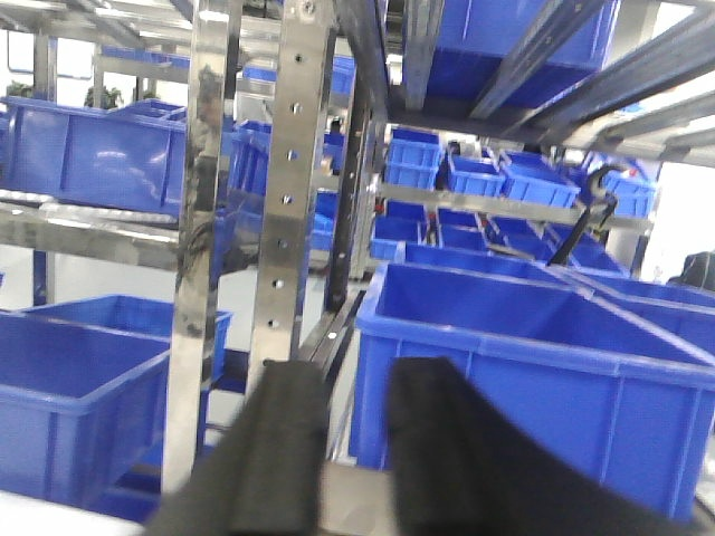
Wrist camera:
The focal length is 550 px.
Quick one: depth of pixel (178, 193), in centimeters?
Around 100.1 centimeters.
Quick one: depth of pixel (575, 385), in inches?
Around 20.2 inches.
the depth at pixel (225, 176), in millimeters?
Around 604 millimeters.
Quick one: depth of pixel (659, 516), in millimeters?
Around 68 millimeters.
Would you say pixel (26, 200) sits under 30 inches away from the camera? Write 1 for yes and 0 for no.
0
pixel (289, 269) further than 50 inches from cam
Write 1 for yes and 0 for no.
0
